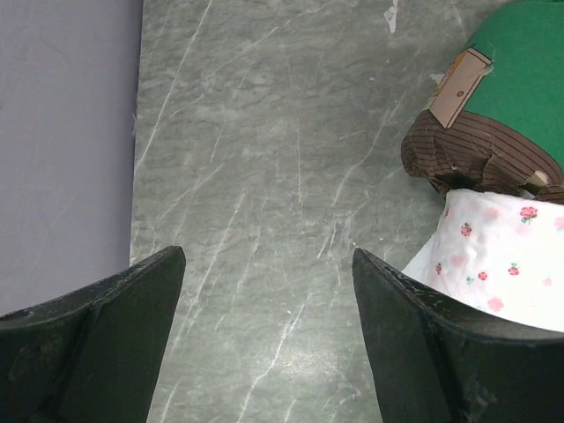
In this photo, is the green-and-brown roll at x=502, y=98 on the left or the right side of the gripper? right
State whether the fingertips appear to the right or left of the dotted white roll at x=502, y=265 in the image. left
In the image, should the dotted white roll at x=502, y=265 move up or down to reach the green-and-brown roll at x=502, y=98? up
